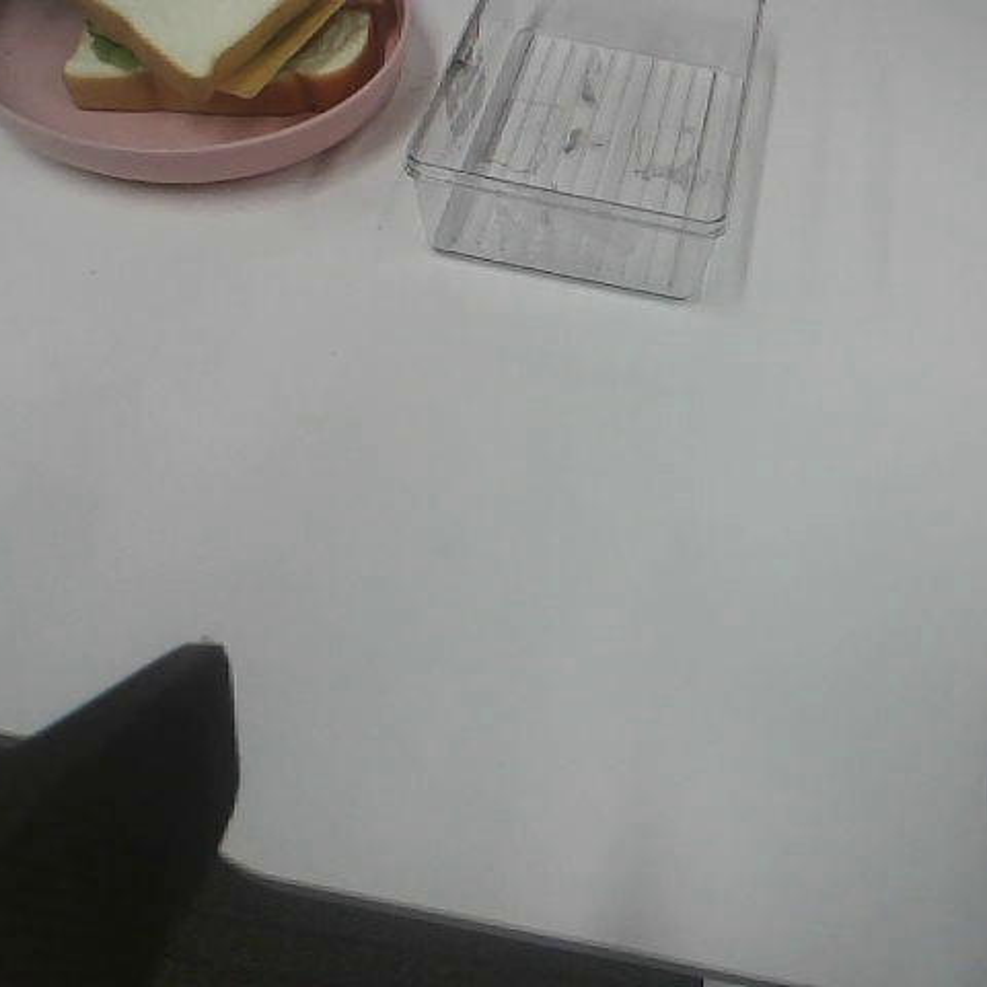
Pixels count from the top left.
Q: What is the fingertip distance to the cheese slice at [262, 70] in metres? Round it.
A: roughly 0.43 m
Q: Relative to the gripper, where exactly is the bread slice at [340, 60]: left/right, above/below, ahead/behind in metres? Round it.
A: left 0.12 m, up 0.07 m and forward 0.41 m
